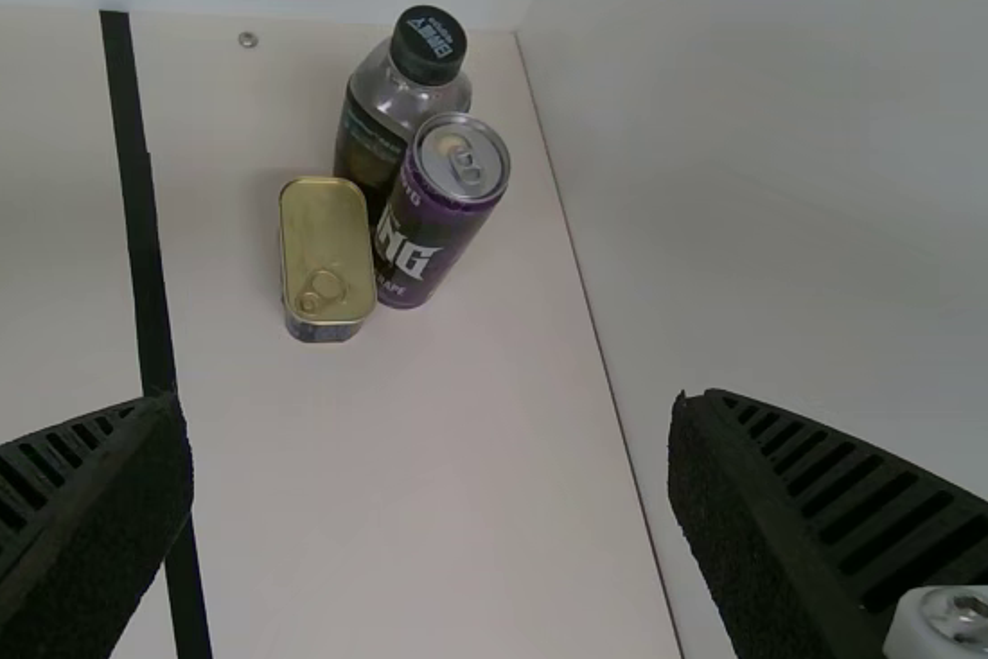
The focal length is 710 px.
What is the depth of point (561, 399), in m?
0.522
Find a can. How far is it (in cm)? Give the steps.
Location: (449, 187)
Endpoints: (393, 192), (475, 233)
Apparent size = sqrt((475 - 393)^2 + (233 - 192)^2) = 92 px
Actual size ≈ 5.0 cm
Distance from the camera = focal length * actual size / apparent size = 710 * 5.0 / 92 = 38.6 cm
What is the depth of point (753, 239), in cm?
40.1
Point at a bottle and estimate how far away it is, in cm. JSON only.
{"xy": [410, 79], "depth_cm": 38.3}
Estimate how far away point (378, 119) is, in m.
0.403
